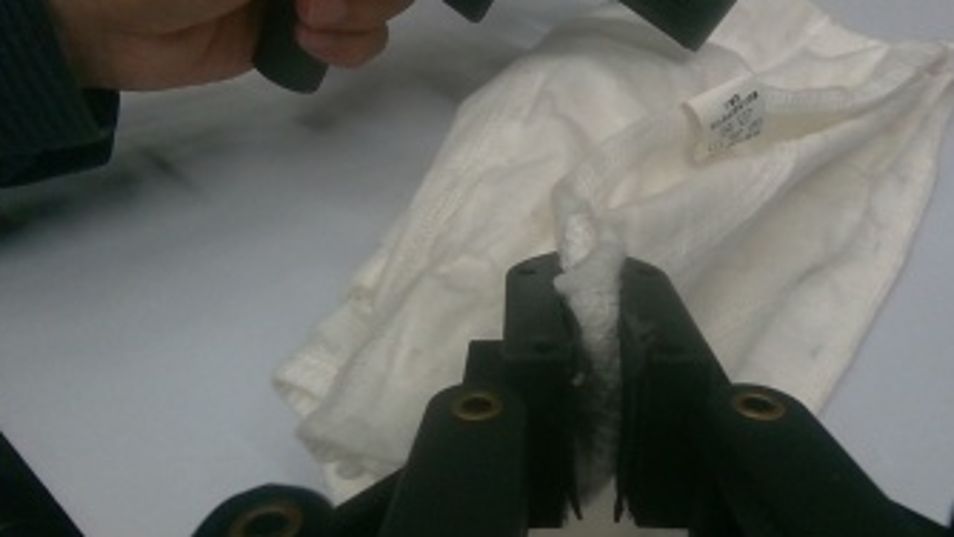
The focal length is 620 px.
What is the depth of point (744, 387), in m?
0.075
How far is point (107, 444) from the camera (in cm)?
17.4
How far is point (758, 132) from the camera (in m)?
0.170
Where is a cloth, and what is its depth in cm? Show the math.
Position in the image: (735, 135)
Endpoints: (450, 134), (825, 395)
Span in pixels = sqrt((825 - 450)^2 + (395 - 134)^2) = 457 px
Physical span: about 12.7 cm
Distance = focal length * physical span / span in pixels = 620 * 12.7 / 457 = 17.2 cm
